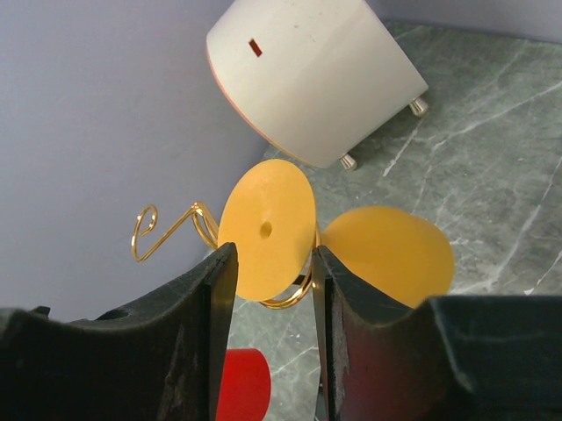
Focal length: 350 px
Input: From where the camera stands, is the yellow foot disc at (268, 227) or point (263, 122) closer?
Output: the yellow foot disc at (268, 227)
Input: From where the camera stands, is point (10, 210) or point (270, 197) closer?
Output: point (270, 197)
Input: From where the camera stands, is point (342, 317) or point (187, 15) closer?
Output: point (342, 317)
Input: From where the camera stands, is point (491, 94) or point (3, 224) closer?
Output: point (491, 94)
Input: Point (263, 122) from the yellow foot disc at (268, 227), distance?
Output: 9.0 in
